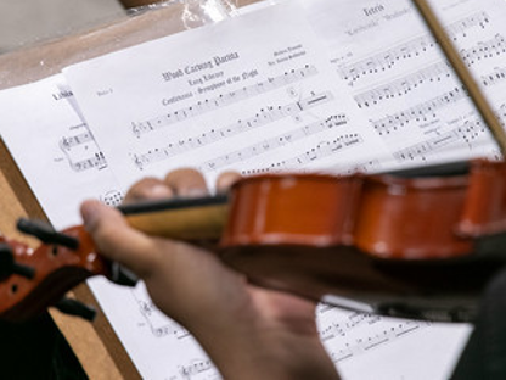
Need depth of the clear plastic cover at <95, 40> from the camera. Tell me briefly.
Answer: Estimated at 37.4 inches.
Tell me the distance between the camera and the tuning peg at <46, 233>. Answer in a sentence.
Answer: The camera is 30.0 inches from the tuning peg at <46, 233>.
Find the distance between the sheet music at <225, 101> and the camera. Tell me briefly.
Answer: 36.6 inches, roughly.
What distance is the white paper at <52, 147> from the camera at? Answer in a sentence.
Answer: I'd say 35.3 inches.
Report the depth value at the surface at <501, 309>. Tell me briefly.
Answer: Around 24.5 inches.
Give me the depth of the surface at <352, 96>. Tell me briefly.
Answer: Roughly 37.4 inches.
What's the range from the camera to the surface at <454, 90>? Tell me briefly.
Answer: Close to 38.3 inches.
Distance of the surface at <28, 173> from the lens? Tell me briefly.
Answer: About 34.9 inches from the camera.
